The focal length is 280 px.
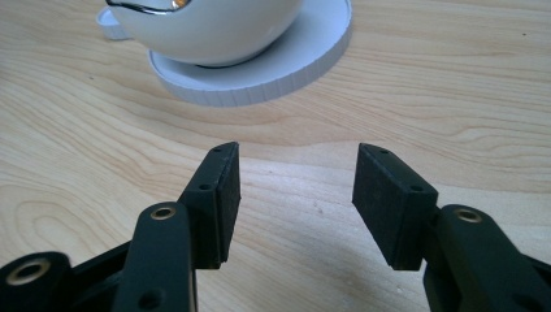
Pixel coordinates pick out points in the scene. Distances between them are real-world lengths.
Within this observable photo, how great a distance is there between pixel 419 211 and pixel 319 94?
0.128 metres

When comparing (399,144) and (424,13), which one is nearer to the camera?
(399,144)

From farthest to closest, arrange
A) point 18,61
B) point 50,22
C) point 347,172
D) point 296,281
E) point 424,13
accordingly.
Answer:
point 50,22
point 18,61
point 424,13
point 347,172
point 296,281

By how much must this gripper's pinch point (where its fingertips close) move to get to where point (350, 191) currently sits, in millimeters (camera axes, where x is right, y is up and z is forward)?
(30, -12, 32)

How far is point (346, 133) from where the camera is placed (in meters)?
0.166

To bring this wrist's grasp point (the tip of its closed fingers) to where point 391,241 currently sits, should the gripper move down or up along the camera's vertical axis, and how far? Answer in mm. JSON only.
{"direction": "down", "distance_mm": 17}

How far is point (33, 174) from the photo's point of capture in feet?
0.629

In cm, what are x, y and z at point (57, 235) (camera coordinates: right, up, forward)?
(-12.4, -4.6, 16.0)

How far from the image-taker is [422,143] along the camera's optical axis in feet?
0.503

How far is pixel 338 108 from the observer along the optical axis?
17.8 cm

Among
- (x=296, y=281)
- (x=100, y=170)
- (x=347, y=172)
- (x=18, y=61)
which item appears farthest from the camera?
(x=18, y=61)

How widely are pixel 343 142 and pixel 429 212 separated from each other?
9.2cm

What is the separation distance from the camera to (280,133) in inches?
6.86

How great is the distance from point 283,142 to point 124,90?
14.9 centimetres

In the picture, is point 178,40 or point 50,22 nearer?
point 178,40

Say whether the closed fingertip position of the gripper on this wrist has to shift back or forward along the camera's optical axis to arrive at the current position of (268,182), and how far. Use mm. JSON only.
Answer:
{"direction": "forward", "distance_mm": 43}

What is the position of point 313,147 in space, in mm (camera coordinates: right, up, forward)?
(23, 5, 164)

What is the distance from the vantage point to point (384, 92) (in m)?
0.179

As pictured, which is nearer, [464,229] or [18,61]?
[464,229]

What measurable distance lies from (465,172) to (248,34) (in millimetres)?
135

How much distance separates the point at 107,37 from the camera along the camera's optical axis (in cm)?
28.2

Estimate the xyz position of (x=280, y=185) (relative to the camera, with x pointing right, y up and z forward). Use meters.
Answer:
(0.003, -0.016, 0.154)

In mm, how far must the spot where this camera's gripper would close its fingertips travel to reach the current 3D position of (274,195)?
42

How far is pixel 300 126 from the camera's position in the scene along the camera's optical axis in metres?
0.175

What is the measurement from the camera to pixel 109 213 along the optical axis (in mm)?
162

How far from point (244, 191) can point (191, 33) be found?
0.090 meters

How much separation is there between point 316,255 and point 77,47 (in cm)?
31.3
